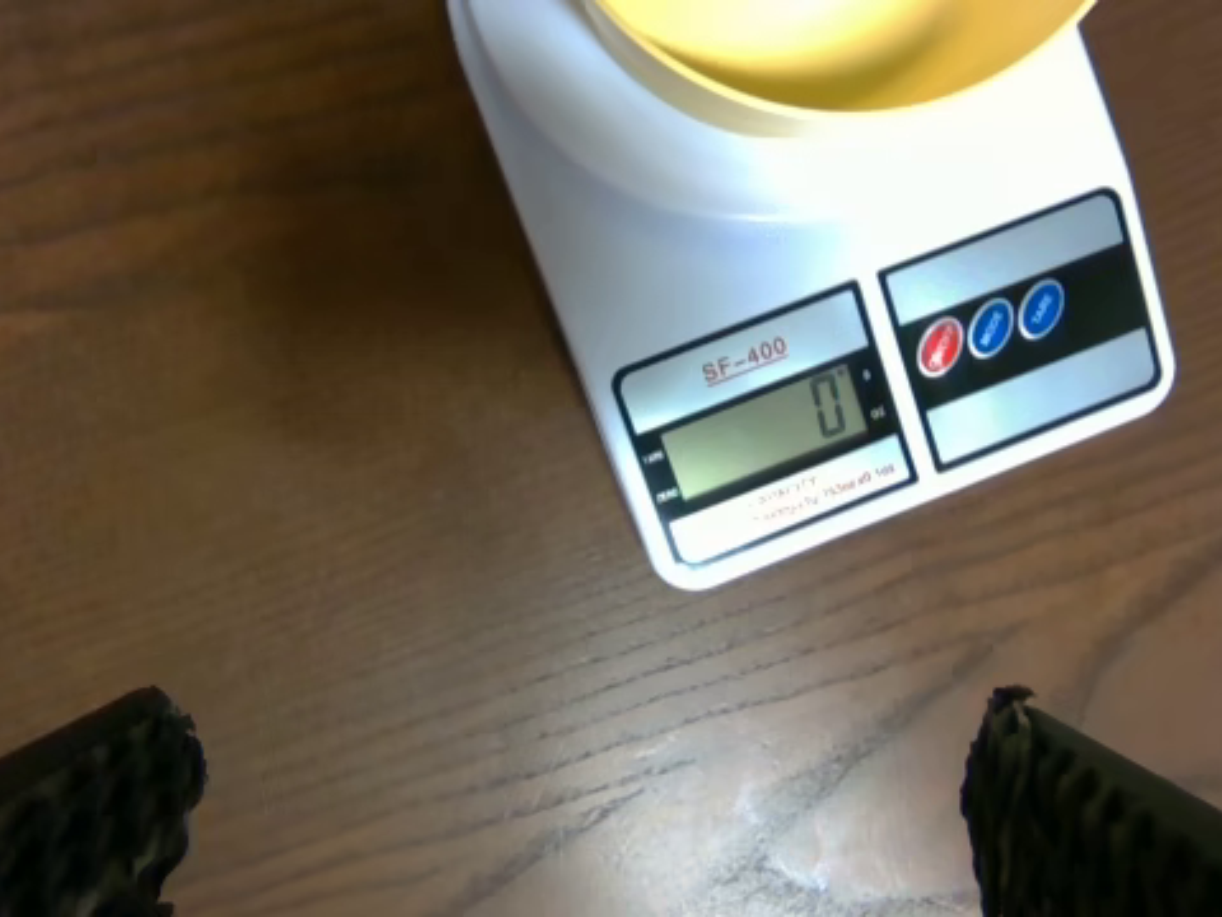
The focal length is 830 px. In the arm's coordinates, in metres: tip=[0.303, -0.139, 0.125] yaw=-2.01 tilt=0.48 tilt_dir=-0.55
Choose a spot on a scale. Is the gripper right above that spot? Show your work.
Scale: pixel (790, 434)
Spot straight below the gripper: (558, 591)
Offset right in the image ≈ 0.058 m
Offset up in the image ≈ 0.043 m
Image right, in the arm's axes = (cos(yaw), sin(yaw)) = (cos(-2.01), sin(-2.01)) = (-0.425, -0.905)
Image up, in the arm's axes = (-sin(yaw), cos(yaw)) = (0.905, -0.425)
Move = offset right * image right + offset up * image up = 0.058 * (-0.425, -0.905) + 0.043 * (0.905, -0.425) = (0.014, -0.071) m
Goal = tip + move = (0.303, -0.139) + (0.014, -0.071) = (0.317, -0.210) m
Length of the move = sqrt(0.014^2 + (-0.071)^2) = 0.072 m
Lined up (within 0.02 m)? 0.072 >= 0.02, so no
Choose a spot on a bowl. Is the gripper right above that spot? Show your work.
Bowl: pixel (828, 59)
Spot straight below the gripper: (558, 591)
Offset right in the image ≈ 0.059 m
Offset up in the image ≈ 0.127 m
Image right, in the arm's axes = (cos(yaw), sin(yaw)) = (cos(-2.01), sin(-2.01)) = (-0.425, -0.905)
Image up, in the arm's axes = (-sin(yaw), cos(yaw)) = (0.905, -0.425)
Move = offset right * image right + offset up * image up = 0.059 * (-0.425, -0.905) + 0.127 * (0.905, -0.425) = (0.090, -0.107) m
Goal = tip + move = (0.303, -0.139) + (0.090, -0.107) = (0.393, -0.246) m
Length of the move = sqrt(0.090^2 + (-0.107)^2) = 0.140 m
Lined up (within 0.02 m)? 0.140 >= 0.02, so no
